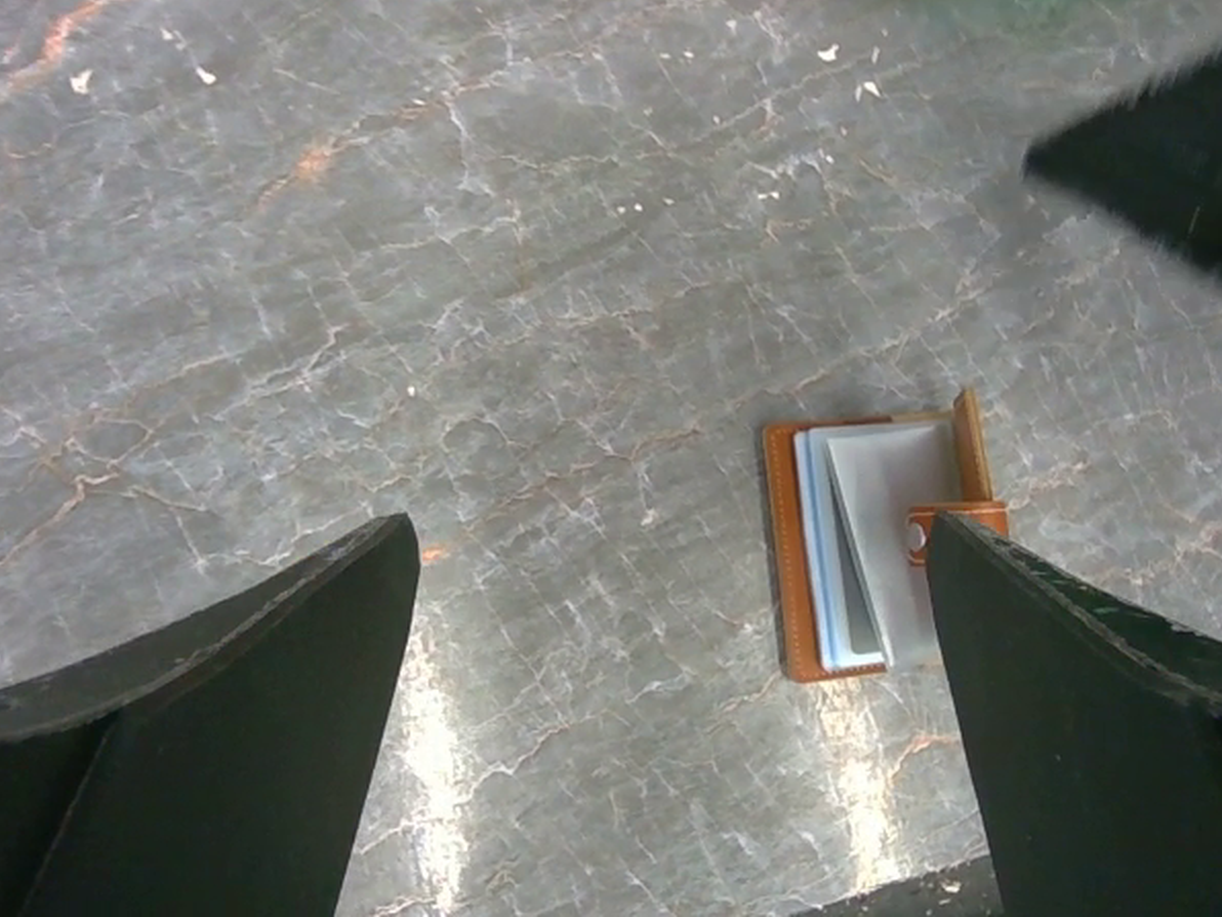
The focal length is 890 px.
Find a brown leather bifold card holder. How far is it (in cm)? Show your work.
Pixel: (845, 466)
Endpoints: (870, 417), (906, 663)
Apparent size = sqrt((906 - 870)^2 + (663 - 417)^2) = 249 px
Physical size ≈ 9.8 cm
Distance = focal length * physical size / apparent size = 890 * 9.8 / 249 = 35.0 cm
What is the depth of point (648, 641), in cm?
34.8
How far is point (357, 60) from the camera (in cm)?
37.2
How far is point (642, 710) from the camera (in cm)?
34.3
